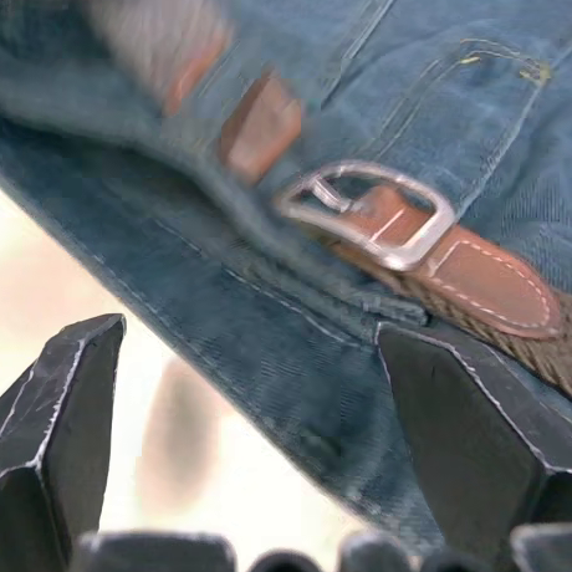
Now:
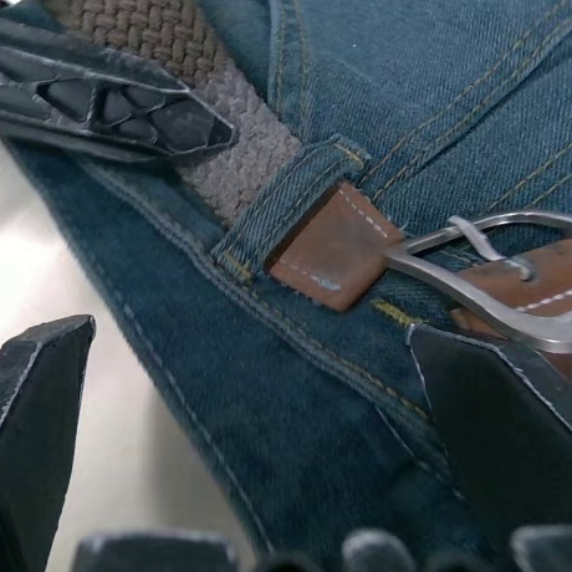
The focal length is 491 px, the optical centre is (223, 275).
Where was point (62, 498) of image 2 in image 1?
on the gripper
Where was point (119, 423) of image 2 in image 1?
out of view
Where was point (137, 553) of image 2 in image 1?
on the gripper
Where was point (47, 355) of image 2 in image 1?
on the gripper
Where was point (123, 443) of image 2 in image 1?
out of view
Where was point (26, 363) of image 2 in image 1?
on the gripper
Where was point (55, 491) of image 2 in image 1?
on the gripper
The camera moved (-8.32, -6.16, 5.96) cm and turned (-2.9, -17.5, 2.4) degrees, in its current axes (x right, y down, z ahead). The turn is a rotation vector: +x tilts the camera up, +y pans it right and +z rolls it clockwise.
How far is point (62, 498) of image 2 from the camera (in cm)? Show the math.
Same point in image 1: it moves with the camera, so can't triangulate
Depth by eye ≈ 8.2 cm
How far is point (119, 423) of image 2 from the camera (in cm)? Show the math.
Same point in image 1: out of view, so can't triangulate
Depth by eye ≈ 13.2 cm
